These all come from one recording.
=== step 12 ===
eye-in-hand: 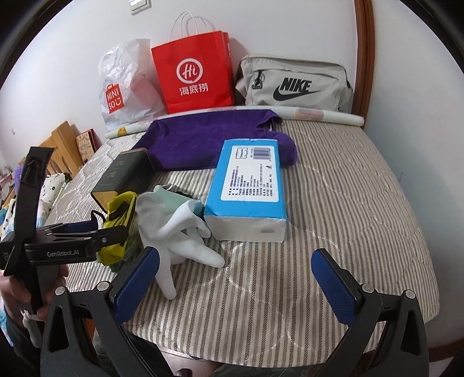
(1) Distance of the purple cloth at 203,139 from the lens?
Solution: 40.4 centimeters.
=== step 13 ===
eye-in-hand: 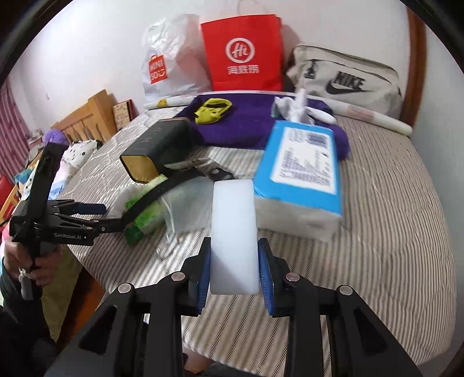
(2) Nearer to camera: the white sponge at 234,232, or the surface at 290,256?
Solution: The white sponge at 234,232.
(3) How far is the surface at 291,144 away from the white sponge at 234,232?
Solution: 14.5 centimeters.
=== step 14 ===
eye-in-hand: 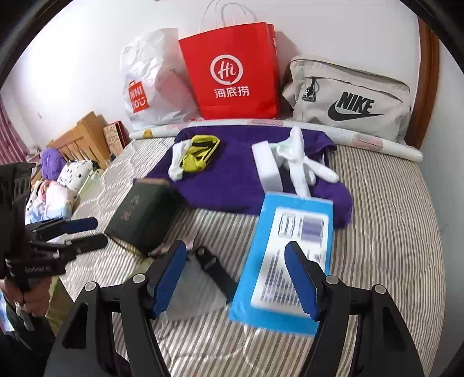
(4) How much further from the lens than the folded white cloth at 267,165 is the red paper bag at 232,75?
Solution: 11.2 centimeters.
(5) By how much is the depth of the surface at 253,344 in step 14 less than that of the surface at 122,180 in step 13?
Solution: 13.8 centimeters.
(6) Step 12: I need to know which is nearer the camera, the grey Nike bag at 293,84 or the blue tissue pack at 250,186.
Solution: The blue tissue pack.
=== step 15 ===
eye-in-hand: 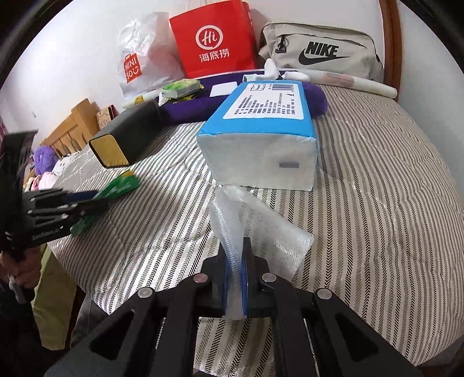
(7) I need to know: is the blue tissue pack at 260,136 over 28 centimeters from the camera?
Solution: No.
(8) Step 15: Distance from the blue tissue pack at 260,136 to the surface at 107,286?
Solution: 18.1 centimeters.
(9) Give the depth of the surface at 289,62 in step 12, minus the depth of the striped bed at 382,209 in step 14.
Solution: 16.1 centimeters.
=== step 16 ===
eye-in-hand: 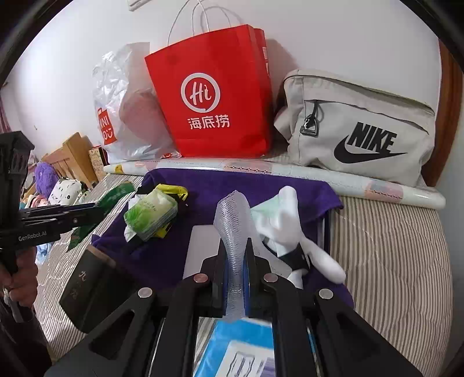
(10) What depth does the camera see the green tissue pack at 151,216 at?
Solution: 22.9 centimeters.
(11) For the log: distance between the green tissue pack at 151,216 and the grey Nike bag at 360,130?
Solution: 34.3 centimeters.
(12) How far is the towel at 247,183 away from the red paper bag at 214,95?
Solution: 17.4 centimeters.
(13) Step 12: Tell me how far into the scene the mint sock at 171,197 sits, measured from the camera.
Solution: 20.2 centimeters.
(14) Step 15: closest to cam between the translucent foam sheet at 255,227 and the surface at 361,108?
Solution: The translucent foam sheet at 255,227.
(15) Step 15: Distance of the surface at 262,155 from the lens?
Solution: 12.7 centimeters.
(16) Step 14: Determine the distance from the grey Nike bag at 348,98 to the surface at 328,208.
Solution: 29.0 centimeters.
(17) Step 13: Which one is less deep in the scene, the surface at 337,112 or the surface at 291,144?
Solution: The surface at 291,144.
